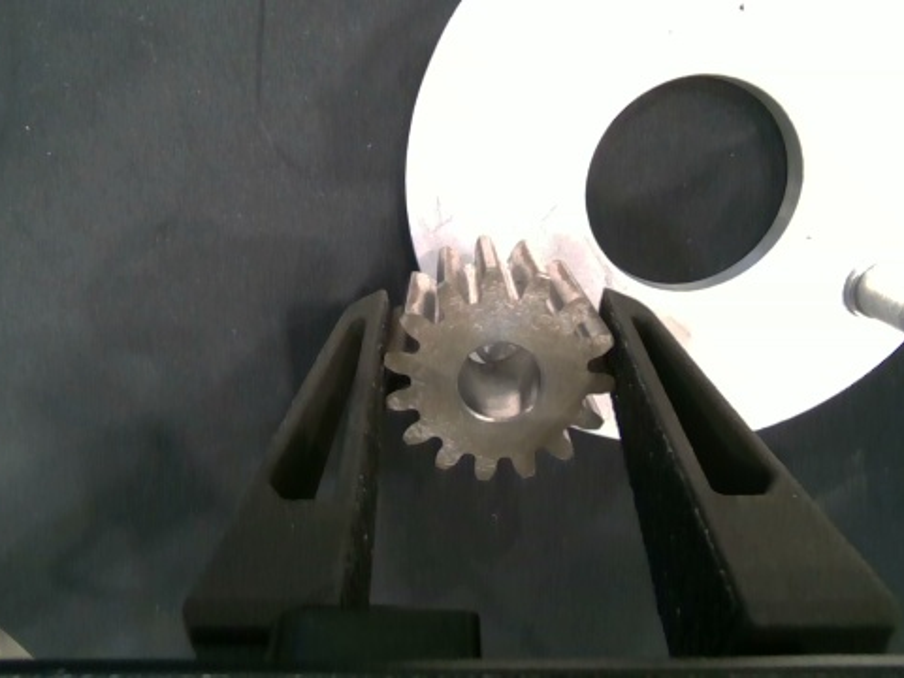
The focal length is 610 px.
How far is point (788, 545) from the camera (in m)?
0.068
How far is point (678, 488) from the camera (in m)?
0.079
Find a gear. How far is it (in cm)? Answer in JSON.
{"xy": [509, 332], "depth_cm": 10.8}
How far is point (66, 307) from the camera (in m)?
0.175
